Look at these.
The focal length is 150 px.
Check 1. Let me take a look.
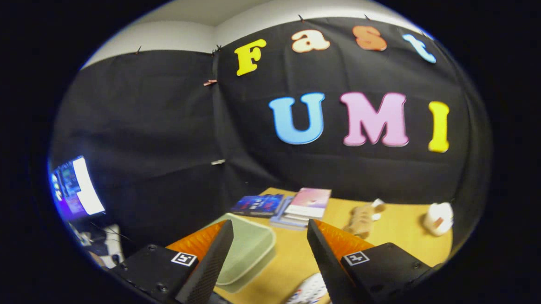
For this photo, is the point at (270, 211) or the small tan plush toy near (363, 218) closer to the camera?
small tan plush toy near (363, 218)

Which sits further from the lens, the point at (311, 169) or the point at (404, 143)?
point at (311, 169)

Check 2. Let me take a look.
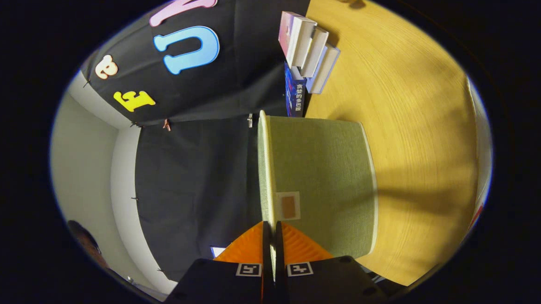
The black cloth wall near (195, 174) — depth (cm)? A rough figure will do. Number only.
99

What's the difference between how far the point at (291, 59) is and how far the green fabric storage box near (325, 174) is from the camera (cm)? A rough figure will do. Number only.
9

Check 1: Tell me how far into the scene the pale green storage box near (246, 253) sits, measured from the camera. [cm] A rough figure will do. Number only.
30

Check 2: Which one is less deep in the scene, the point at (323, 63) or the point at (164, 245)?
point at (323, 63)

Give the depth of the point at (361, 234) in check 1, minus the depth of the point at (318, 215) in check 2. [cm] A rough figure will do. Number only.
25

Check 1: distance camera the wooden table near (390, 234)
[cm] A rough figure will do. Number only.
37

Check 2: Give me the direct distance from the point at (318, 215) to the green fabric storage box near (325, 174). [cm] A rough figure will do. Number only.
6

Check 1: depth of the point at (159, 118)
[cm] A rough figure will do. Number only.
81

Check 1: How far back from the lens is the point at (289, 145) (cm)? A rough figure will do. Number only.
94

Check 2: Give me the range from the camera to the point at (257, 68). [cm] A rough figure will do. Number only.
72

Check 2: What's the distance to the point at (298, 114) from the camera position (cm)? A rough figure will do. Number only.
52

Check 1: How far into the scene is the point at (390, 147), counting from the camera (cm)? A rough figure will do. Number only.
60

